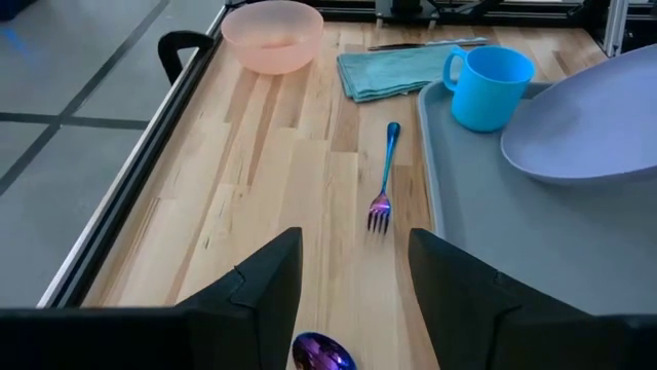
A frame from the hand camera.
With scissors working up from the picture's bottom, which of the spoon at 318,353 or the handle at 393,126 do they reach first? the spoon
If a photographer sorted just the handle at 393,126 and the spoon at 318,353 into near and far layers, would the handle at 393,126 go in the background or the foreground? the background
